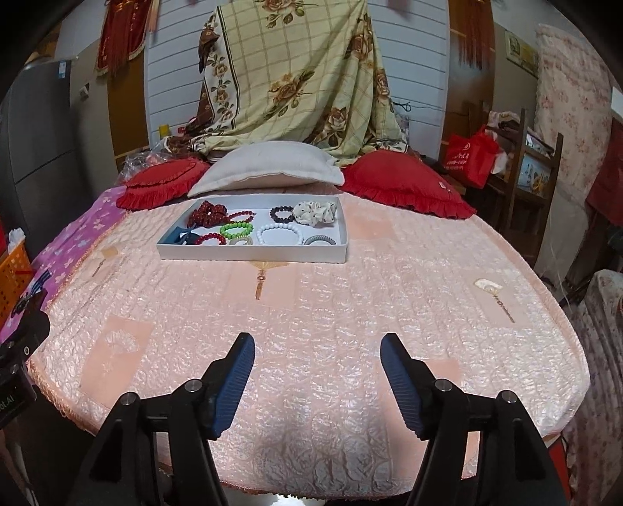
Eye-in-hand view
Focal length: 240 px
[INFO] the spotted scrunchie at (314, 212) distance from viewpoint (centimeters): 43.5
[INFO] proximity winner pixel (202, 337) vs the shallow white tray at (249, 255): pixel (202, 337)
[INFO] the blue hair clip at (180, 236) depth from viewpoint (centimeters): 41.2
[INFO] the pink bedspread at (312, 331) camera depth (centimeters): 27.5
